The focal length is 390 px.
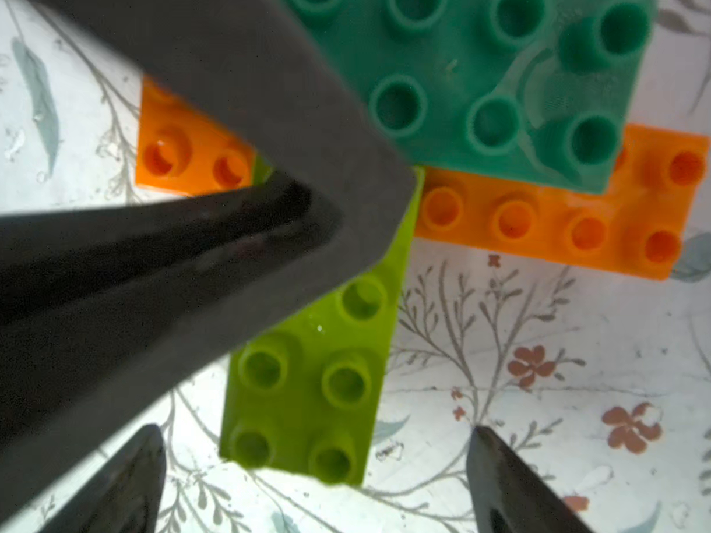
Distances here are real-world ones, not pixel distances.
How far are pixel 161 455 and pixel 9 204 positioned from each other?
0.083 meters

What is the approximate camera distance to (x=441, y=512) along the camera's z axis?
138 mm

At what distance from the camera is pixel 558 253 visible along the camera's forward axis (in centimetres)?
9.7

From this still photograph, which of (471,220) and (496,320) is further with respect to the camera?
(496,320)

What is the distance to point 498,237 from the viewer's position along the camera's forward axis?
3.65 inches

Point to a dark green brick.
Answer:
(457, 50)

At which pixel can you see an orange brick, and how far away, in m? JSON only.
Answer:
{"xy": [549, 226], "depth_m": 0.095}

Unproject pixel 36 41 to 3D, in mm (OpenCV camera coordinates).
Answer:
(-89, -58, 95)

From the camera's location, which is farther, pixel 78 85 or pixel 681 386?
pixel 681 386

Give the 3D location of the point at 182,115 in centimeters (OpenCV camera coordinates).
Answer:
(-4.0, -3.3, 8.5)

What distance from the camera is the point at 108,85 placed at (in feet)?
0.325

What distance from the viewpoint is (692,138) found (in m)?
0.091

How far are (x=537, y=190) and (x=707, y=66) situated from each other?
0.061m

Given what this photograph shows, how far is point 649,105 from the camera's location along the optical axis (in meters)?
0.108

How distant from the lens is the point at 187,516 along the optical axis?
135 millimetres

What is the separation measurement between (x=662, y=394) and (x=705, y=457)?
25mm

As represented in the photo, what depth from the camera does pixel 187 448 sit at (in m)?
0.128

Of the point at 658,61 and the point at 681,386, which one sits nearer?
the point at 658,61

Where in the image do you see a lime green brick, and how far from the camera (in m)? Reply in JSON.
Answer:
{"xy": [307, 383], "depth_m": 0.080}

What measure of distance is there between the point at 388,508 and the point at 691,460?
9.3 centimetres
